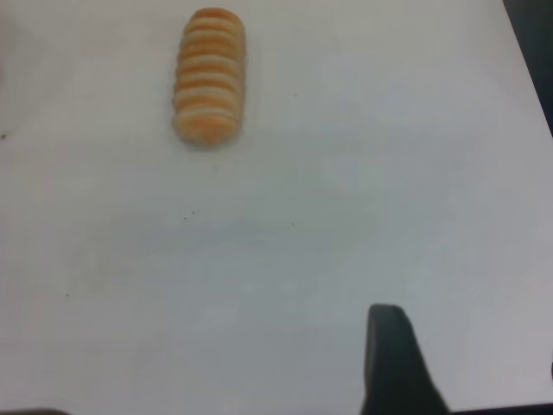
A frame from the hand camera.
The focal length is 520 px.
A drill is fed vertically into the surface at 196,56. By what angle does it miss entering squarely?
17 degrees
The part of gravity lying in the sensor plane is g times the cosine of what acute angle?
64 degrees
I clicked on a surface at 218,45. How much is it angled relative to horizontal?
9 degrees
